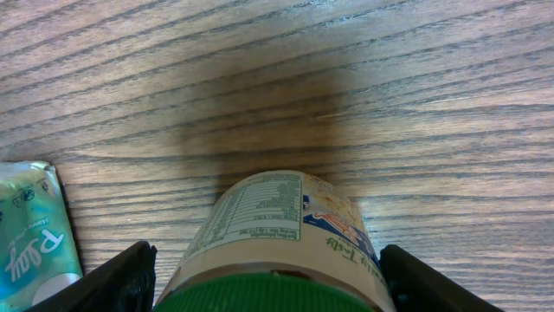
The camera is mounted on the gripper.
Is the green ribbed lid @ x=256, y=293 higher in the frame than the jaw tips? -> No
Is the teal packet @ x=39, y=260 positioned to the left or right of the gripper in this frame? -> Left
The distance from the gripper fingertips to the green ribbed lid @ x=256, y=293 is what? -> Approximately 1.7 in
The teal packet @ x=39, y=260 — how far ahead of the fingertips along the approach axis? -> Approximately 0.6 in
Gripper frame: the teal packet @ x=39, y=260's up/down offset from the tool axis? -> 0.7 in down
